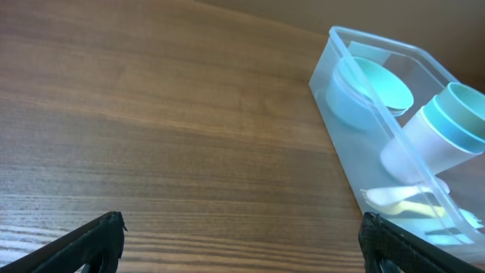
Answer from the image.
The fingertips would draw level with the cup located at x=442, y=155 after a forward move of 17 cm.
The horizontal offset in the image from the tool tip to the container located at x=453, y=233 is 16 cm to the right.
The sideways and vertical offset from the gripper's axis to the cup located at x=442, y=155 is 23 cm to the right and 7 cm down.
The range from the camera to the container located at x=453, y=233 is 18 cm.
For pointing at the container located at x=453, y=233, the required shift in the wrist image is down.
